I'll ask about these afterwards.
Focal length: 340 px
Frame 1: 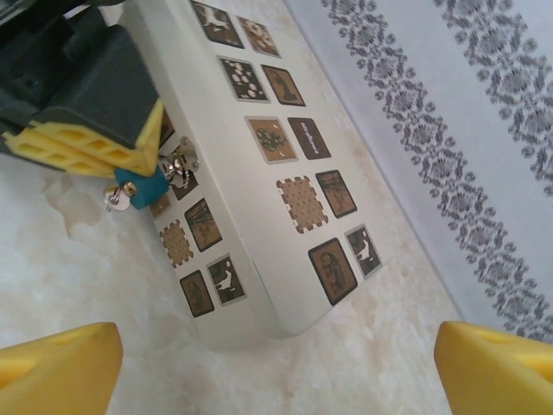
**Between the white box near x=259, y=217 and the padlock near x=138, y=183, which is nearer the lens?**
The padlock.

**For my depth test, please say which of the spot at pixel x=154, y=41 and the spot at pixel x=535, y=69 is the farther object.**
The spot at pixel x=535, y=69.

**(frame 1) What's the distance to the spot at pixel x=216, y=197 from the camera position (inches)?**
About 7.9 inches.

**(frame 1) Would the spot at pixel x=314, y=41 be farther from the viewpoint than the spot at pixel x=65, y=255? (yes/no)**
Yes.

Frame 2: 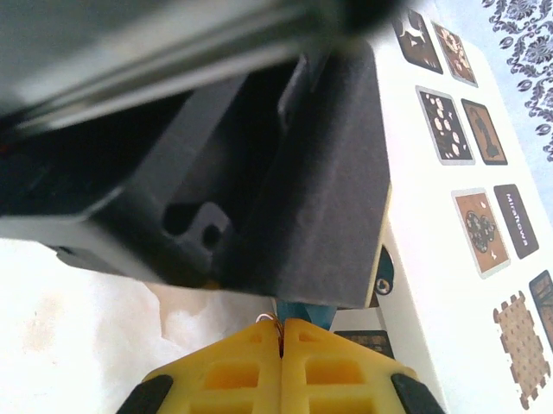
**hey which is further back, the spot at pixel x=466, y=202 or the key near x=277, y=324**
The spot at pixel x=466, y=202.

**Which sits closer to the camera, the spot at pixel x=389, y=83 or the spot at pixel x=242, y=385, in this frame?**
The spot at pixel x=242, y=385.

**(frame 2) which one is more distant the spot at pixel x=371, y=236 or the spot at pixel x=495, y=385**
The spot at pixel x=495, y=385.

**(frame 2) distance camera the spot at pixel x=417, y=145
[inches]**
About 5.9 inches.

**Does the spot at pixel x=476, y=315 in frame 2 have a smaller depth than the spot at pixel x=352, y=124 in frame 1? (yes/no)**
Yes.

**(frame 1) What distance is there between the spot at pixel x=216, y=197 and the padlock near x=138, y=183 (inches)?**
About 1.7 inches.

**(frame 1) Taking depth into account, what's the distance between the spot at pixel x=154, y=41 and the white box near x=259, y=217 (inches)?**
About 5.2 inches.

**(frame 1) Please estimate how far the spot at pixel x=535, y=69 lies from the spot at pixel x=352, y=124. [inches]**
About 9.4 inches.

